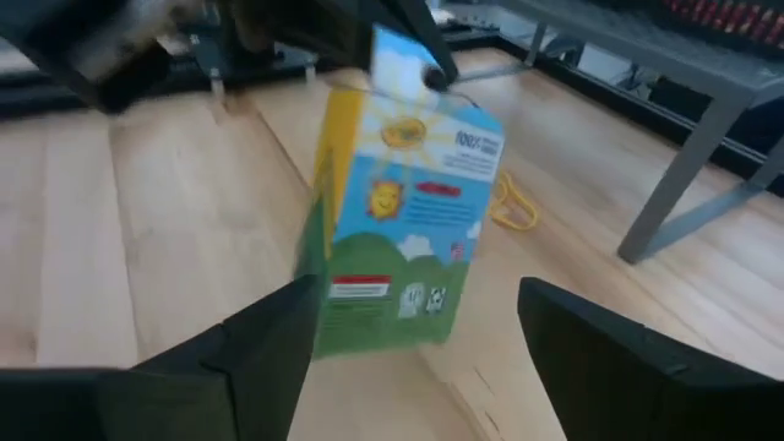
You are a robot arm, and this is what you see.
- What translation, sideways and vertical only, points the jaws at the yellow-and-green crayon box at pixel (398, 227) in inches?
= 0.3 left and 0.2 up
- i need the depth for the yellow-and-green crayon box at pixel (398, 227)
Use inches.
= 5.7
